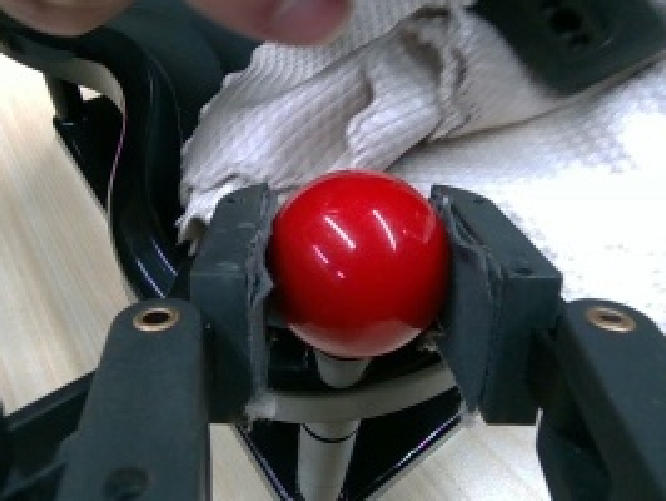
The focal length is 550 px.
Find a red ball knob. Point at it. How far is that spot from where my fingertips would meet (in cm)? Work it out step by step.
Where the fingertips would meet: pixel (345, 232), depth ≈ 11.2 cm
Red ball knob: pixel (361, 264), depth ≈ 7.4 cm
Ahead = object depth − fingertip depth = 7.4 − 11.2 = -3.8 cm
Right of the fingertips ≈ -0.1 cm
Down from the fingertips ≈ 0.2 cm
Distance = √(ahead² + right² + down²) = √((-3.8)² + (-0.1)² + 0.2²) = 3.8 cm
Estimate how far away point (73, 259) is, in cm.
26.4
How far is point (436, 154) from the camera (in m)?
0.14
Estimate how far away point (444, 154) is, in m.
0.13
